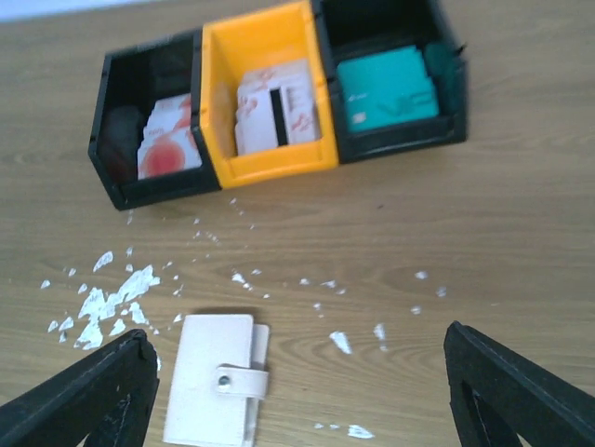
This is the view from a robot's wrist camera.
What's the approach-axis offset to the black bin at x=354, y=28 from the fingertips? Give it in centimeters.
Around 39.2 centimeters forward.
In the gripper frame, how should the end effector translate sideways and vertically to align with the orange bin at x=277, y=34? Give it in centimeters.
The sideways and vertical offset from the gripper's axis to the orange bin at x=277, y=34 is 2.4 centimeters to the left and 8.3 centimeters up.
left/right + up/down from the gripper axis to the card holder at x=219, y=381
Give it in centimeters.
You'd move 6.6 centimeters to the left and 17.8 centimeters down.
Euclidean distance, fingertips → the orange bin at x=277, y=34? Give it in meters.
It's 0.393 meters.
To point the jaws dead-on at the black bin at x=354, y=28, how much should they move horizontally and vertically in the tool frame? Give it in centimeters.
To center the black bin at x=354, y=28 on the tool axis, the gripper moves 6.2 centimeters to the right and 9.0 centimeters up.
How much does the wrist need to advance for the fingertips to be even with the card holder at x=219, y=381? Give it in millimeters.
142 millimeters from the fingertips.
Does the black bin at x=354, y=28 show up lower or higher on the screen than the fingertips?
In the picture, the black bin at x=354, y=28 appears higher than the fingertips.
